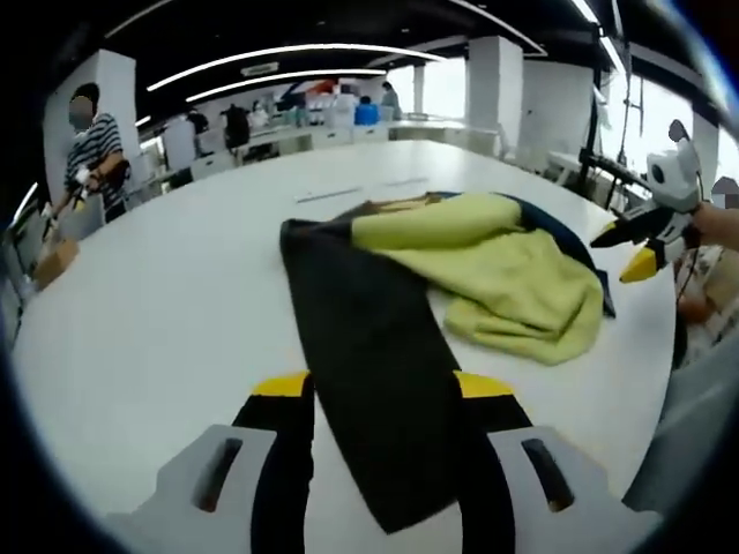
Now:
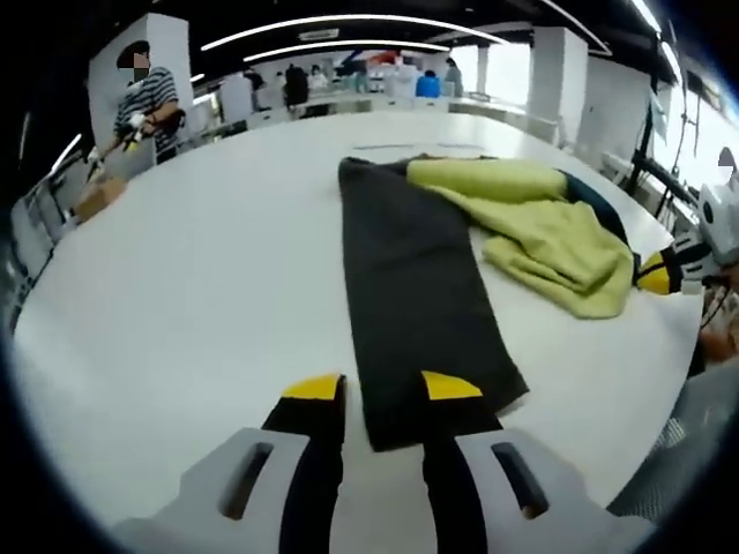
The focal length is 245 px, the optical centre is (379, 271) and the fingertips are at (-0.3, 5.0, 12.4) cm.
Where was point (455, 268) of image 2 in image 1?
[418, 349]
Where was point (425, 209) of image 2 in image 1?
[376, 279]
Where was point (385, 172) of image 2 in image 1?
[328, 238]
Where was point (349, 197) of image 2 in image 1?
[294, 275]
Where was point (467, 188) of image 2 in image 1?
[417, 243]
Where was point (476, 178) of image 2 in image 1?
[425, 229]
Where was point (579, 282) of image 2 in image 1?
[548, 330]
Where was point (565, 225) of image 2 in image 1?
[525, 263]
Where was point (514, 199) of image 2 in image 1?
[468, 241]
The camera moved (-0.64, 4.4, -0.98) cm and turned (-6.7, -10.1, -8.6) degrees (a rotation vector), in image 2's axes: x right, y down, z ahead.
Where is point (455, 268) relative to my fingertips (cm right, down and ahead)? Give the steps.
Same point in image 1: (418, 349)
Lens distortion: small
With the camera's turn undone = (418, 349) rotated by (6.7, 10.1, 8.6) degrees = (452, 329)
Shift in y = 329 - 268 = 61 px
Pixels from centre = 329 - 271 = 58 px
Depth = (focal length * move down - pixels from centre * move ahead) / shift = (245 * 4.4 - 58 * (-0.98)) / 61 = (1078 - (-56.84)) / 61 = 1134.84 / 61 = 18.6 cm
Right of the camera ≈ 6.0 cm
Down from the camera ≈ -0.3 cm
Offset = (right, down, depth) - fingertips = (6.0, -0.3, 18.6) - (-0.3, 5.0, 12.4) = (6.3, -5.3, 6.2) cm
Is that point where the fingertips would close? no
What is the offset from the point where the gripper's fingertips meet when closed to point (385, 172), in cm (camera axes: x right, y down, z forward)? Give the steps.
Same point in image 1: (328, 238)
Lens distortion: too large to triangulate
Estimated depth ≈ 27.5 cm
Right of the camera ≈ 0.7 cm
Down from the camera ≈ -11.8 cm
Offset = (right, down, depth) - fingertips = (0.7, -11.8, 27.5) - (-0.3, 5.0, 12.4) = (1.0, -16.8, 15.1) cm
Is that point where the fingertips would close? no
